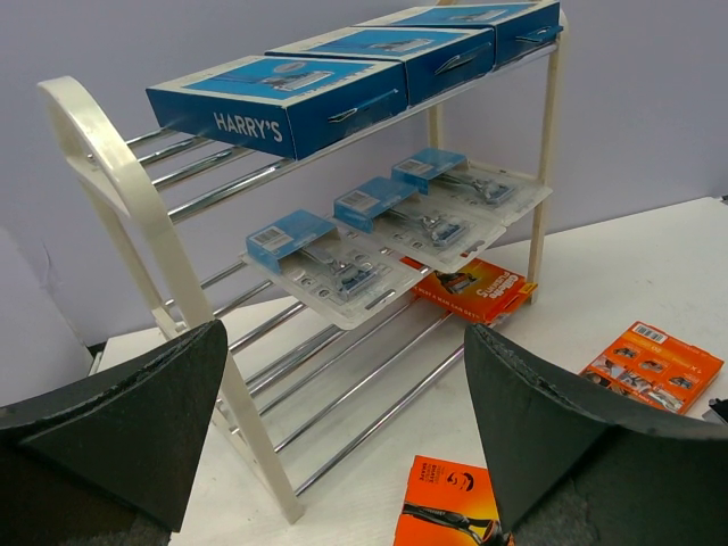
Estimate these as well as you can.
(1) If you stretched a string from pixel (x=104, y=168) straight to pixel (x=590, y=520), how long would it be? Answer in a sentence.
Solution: It's about 250 millimetres.
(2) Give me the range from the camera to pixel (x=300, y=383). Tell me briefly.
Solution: Roughly 596 millimetres.
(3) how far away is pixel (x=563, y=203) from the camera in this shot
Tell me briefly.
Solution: Depth: 766 millimetres.
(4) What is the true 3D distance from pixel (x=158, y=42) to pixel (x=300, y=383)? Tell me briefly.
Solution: Estimated: 448 millimetres.
